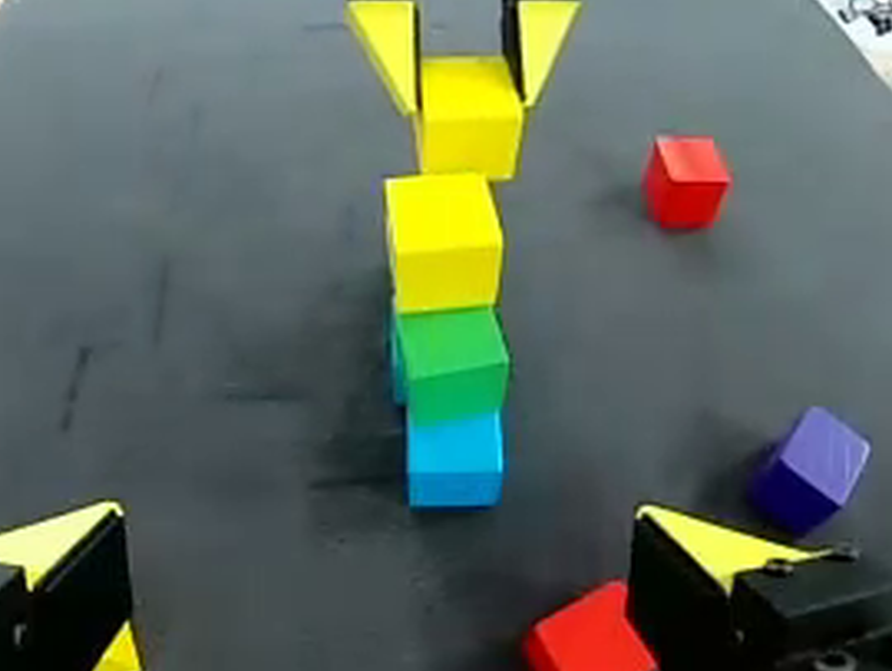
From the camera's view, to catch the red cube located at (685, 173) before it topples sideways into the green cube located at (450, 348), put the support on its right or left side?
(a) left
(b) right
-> a
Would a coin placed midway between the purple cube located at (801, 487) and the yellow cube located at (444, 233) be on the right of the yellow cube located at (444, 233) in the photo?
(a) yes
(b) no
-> a
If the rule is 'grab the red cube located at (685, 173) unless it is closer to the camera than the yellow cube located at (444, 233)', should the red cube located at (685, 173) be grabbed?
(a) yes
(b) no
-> a
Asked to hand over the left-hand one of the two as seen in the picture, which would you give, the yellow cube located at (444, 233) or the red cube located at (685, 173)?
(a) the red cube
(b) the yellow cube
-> b
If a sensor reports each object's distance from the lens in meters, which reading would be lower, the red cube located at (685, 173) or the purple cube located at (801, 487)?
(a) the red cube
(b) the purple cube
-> b
